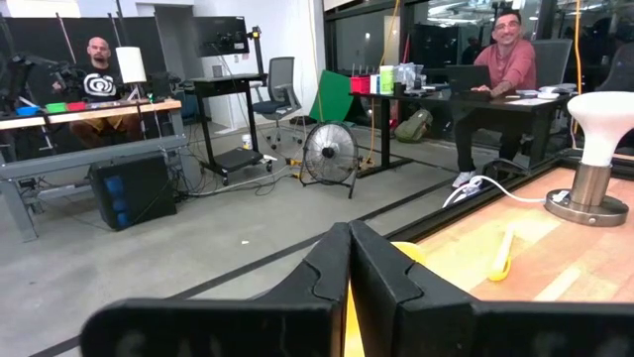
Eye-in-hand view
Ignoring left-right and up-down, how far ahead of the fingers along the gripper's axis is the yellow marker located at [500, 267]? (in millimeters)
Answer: 219 millimeters.
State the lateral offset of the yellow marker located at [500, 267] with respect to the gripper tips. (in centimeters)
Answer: It's 19.9 centimeters right.
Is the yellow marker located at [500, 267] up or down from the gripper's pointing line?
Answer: Shift down.
